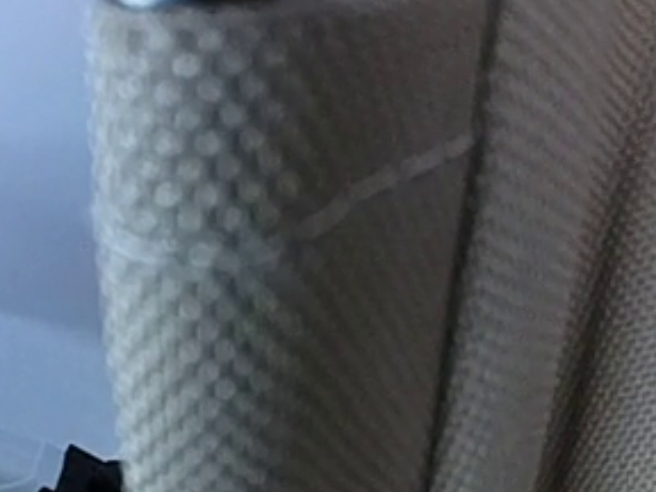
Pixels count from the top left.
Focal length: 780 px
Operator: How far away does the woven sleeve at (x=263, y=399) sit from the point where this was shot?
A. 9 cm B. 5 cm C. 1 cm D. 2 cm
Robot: B
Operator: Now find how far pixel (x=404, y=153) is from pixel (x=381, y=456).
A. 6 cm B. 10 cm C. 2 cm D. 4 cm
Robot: C
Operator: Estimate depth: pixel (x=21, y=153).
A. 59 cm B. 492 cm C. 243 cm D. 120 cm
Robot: A
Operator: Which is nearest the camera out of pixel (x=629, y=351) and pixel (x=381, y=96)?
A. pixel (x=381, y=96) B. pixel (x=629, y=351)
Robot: A
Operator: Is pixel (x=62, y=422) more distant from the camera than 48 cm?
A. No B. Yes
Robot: B
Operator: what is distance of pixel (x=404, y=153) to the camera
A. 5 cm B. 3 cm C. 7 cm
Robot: A
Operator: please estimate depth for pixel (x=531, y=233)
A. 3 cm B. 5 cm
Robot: B
